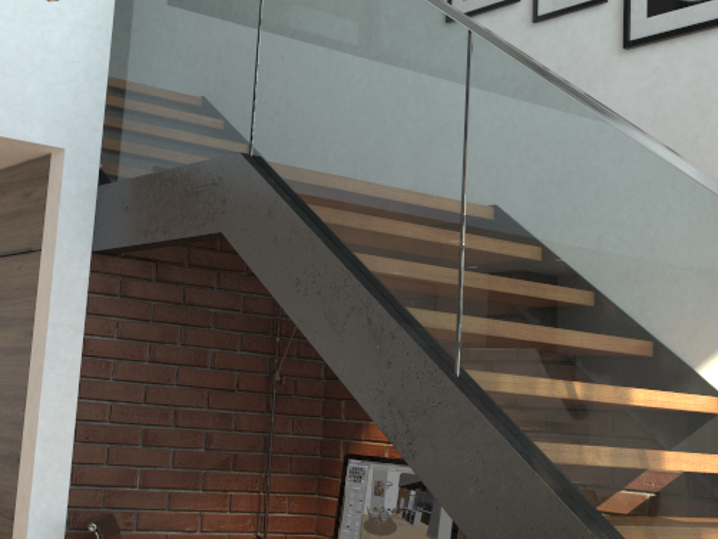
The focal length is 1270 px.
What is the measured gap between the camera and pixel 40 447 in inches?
191

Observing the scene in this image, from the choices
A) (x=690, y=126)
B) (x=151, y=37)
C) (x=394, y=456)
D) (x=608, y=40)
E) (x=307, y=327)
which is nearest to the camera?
(x=307, y=327)

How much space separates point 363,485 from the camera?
204 inches

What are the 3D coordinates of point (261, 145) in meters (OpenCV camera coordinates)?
(-0.32, -0.41, 4.22)

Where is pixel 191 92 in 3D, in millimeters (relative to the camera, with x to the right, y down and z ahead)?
(-618, -653, 4637)

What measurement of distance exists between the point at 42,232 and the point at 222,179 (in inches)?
43.8

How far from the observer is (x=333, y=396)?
18.5 ft

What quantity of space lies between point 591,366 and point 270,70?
1.72 m

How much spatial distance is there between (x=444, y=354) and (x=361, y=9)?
1.14 metres

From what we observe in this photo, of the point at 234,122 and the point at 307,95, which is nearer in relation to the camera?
the point at 307,95

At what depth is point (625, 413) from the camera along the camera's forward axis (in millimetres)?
2927

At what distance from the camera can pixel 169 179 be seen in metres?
4.59

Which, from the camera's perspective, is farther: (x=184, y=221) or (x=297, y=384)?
(x=297, y=384)

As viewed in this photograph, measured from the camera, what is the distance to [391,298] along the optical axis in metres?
3.60

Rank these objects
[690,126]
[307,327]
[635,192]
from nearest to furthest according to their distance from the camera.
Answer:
[635,192] < [307,327] < [690,126]

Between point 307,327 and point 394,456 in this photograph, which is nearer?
point 307,327

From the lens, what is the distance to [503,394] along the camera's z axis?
10.6 ft

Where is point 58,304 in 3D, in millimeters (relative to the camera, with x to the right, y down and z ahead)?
(-1178, 140, 4918)

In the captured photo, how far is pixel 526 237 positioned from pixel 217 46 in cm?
176

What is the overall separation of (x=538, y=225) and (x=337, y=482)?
2.64 metres

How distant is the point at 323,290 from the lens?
149 inches

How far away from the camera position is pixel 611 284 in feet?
9.84

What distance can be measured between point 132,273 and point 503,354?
2.29m
